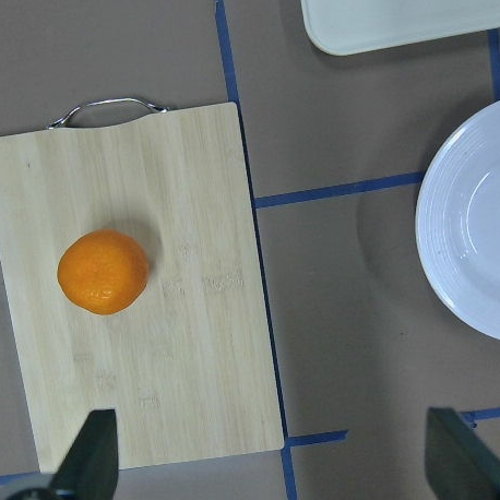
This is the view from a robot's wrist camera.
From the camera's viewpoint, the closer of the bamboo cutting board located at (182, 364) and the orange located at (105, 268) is the orange.
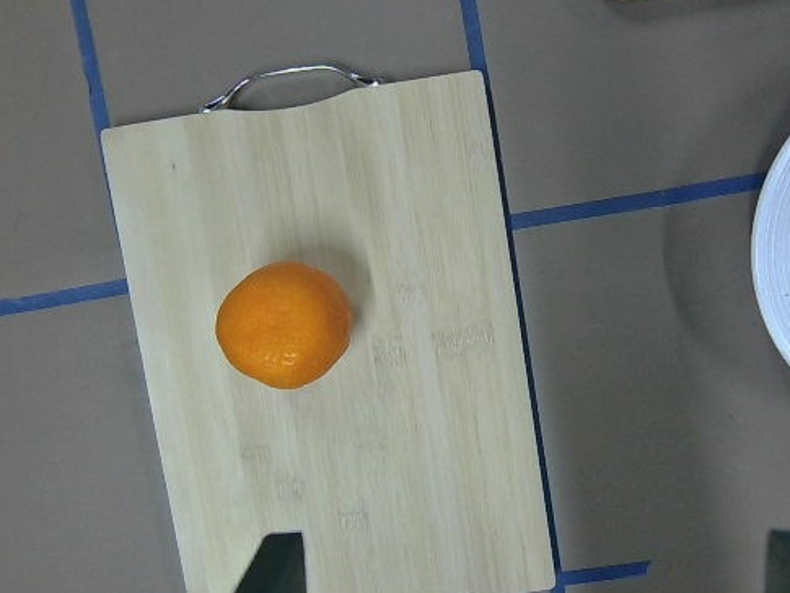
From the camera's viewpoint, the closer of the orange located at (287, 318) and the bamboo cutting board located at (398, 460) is the orange.
